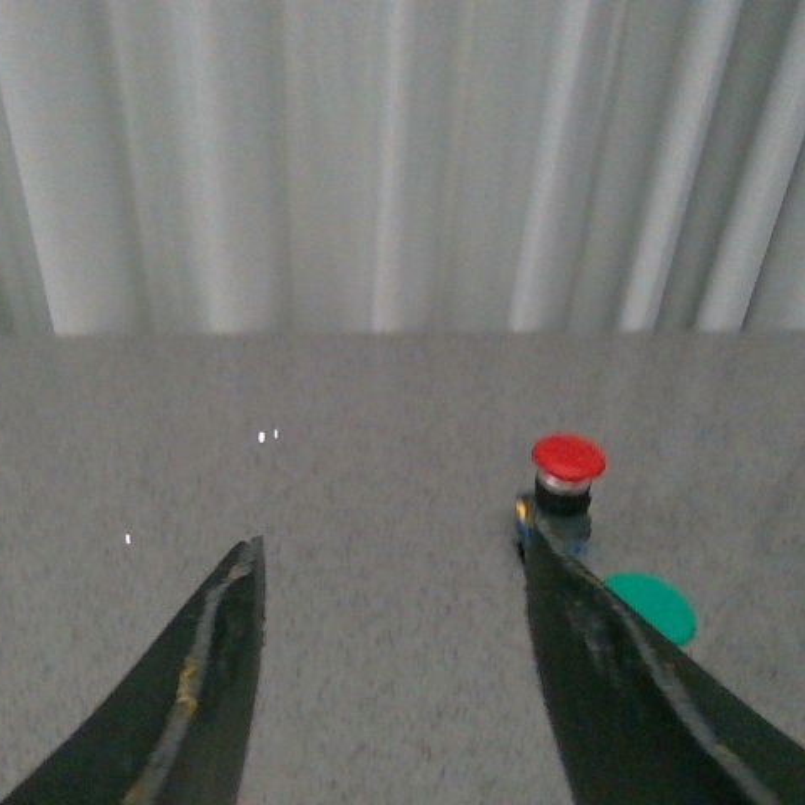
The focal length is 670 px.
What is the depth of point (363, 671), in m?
0.33
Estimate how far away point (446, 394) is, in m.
0.56
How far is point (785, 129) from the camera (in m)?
0.57
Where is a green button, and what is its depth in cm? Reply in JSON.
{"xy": [653, 599], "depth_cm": 26.9}
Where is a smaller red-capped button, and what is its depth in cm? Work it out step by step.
Position in the image: (567, 457)
Edge pixels: (534, 446), (604, 469)
Apparent size = √((604 - 534)² + (469 - 446)²) = 74 px
Physical size ≈ 3.7 cm
Depth = focal length · physical size / apparent size = 670 · 3.7 / 74 = 33.5 cm
